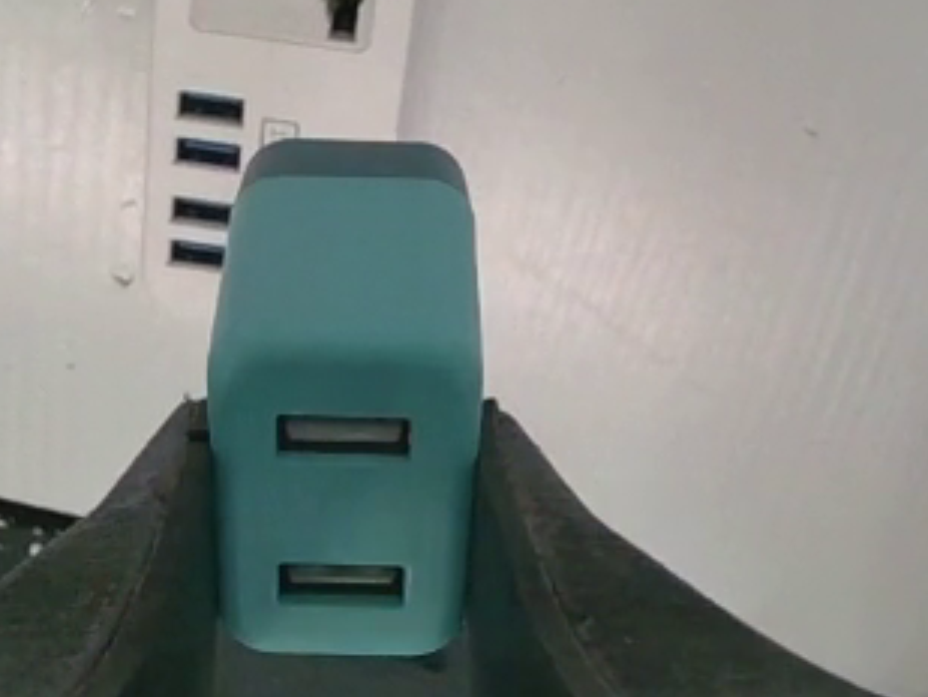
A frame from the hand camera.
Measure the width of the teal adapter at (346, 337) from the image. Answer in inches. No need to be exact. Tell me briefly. The true width of the teal adapter at (346, 337) is 1 inch.
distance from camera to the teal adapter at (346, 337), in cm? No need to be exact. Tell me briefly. The distance from the camera to the teal adapter at (346, 337) is 12 centimetres.
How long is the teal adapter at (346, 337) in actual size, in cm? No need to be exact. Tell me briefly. The physical length of the teal adapter at (346, 337) comes to roughly 5 centimetres.
